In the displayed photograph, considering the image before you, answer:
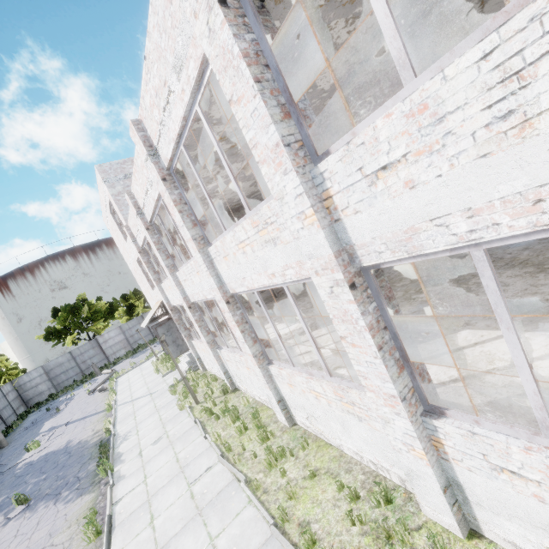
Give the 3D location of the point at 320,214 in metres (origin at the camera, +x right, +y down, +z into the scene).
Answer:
(0.55, -0.73, 3.29)

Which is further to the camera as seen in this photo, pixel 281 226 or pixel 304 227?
pixel 281 226

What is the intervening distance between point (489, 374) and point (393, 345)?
2488 millimetres

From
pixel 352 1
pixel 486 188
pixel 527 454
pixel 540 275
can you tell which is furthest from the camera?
pixel 540 275

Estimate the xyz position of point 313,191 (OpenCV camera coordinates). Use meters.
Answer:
(0.47, -0.99, 3.29)

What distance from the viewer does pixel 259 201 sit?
1942 centimetres

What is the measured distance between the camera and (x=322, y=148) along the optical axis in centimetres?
346

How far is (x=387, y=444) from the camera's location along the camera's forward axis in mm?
4609

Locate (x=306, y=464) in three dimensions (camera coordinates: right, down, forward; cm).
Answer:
(72, 424, 613)

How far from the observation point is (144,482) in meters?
8.36

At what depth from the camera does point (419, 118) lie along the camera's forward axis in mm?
2182

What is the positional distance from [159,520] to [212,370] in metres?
7.62

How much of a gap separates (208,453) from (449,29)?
1387 cm

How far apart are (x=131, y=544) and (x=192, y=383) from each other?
27.1 ft

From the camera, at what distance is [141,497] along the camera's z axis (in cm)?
778

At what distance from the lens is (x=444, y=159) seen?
7.11ft

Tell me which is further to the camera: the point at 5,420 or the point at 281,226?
the point at 5,420

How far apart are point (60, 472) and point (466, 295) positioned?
55.7 ft

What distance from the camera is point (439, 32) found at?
7391 millimetres

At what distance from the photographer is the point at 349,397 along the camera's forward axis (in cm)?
488

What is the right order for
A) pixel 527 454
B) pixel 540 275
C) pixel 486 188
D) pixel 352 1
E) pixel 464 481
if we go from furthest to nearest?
1. pixel 540 275
2. pixel 352 1
3. pixel 464 481
4. pixel 527 454
5. pixel 486 188

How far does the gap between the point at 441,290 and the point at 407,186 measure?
7.35 metres
